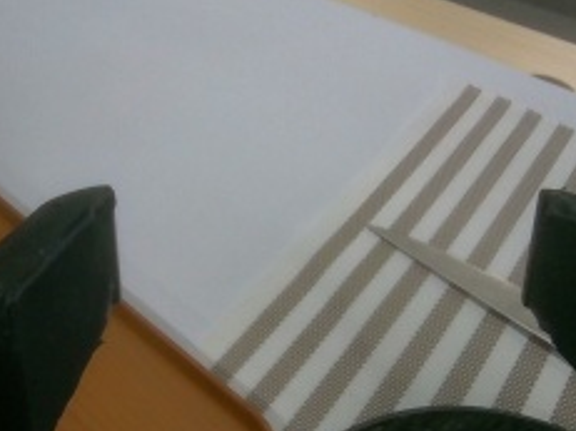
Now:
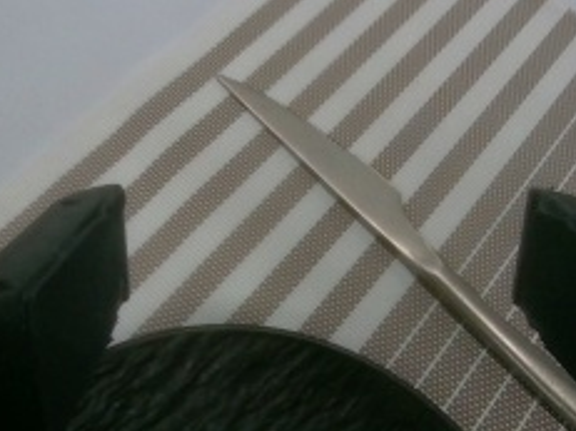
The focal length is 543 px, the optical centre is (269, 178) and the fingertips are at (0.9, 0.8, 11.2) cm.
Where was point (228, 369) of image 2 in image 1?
out of view
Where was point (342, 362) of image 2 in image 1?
[539, 430]
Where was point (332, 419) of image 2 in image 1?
out of view
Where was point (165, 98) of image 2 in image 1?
[332, 245]
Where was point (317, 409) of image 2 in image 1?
out of view
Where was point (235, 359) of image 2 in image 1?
out of view
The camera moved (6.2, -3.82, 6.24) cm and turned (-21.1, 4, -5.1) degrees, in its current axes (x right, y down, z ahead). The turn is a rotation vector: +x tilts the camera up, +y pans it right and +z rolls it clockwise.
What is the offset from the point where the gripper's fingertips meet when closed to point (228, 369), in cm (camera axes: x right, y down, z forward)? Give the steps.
Same point in image 1: out of view, so can't triangulate
Estimated depth ≈ 18.2 cm
Right of the camera = (x − centre x) × depth ÷ focal length = (228 − 269) × 18.2 ÷ 543 = -1.4 cm
Down from the camera = (y − centre y) × depth ÷ focal length = (369 − 178) × 18.2 ÷ 543 = 6.4 cm
Offset = (right, down, depth) − fingertips = (-1.4, 6.4, 18.2) − (0.9, 0.8, 11.2) = (-2.3, 5.6, 7.0) cm
Between the fingers? no
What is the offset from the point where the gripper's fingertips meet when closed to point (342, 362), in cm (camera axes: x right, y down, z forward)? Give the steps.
Same point in image 1: (539, 430)
Lens distortion: small
Corrected for the turn = (539, 430) rotated by (21.1, -4, 5.1) degrees = (458, 228)
Shift in y = 228 − 362 = -134 px
Pixels from centre = 228 − 178 = 50 px
Depth = (focal length × move down − pixels from centre × move ahead) ÷ shift = (543 × (-3.82) − 50 × 6.24) ÷ (-134) = (-2074.26 − 312) ÷ (-134) = -2386.26 ÷ (-134) = 17.8 cm
Right of the camera = (x − centre x) × depth ÷ focal length = (342 − 269) × 17.8 ÷ 543 = 2.4 cm
Down from the camera = (y − centre y) × depth ÷ focal length = (362 − 178) × 17.8 ÷ 543 = 6.0 cm
Offset = (right, down, depth) − fingertips = (2.4, 6.0, 17.8) − (0.9, 0.8, 11.2) = (1.5, 5.2, 6.6) cm
Between the fingers? no
